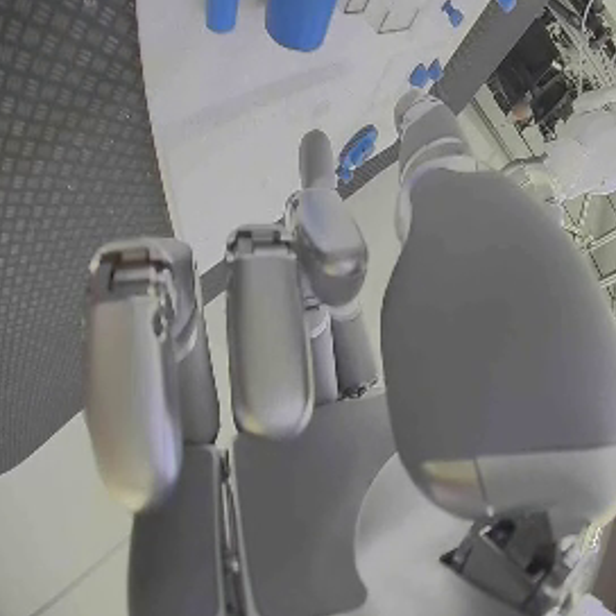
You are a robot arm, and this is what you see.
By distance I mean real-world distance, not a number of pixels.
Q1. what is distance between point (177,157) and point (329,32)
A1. 122 mm

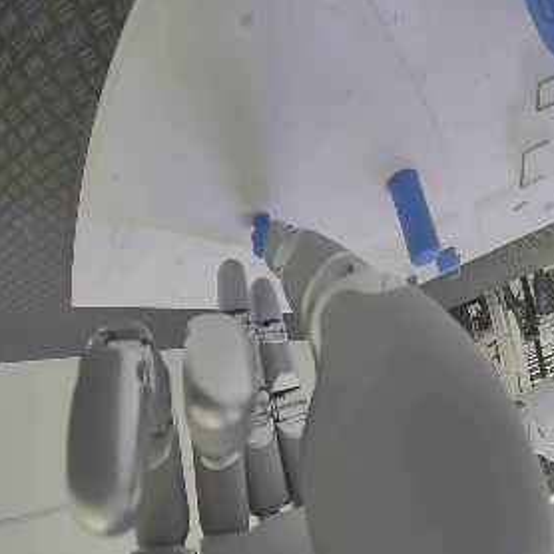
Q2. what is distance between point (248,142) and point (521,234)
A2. 334 mm

